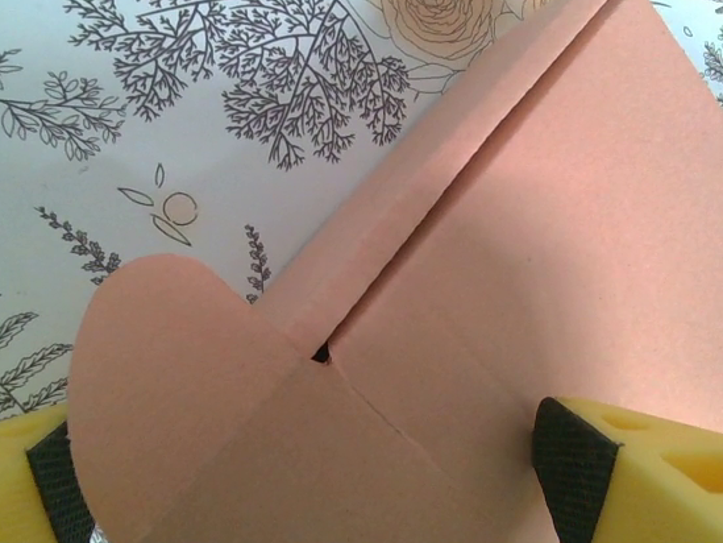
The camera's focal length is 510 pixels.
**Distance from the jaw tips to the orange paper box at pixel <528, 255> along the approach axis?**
1.6 cm.

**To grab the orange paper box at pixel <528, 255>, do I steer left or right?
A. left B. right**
B.

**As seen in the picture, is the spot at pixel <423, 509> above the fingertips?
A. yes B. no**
B.

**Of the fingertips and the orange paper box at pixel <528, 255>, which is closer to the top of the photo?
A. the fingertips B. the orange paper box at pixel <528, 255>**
B.

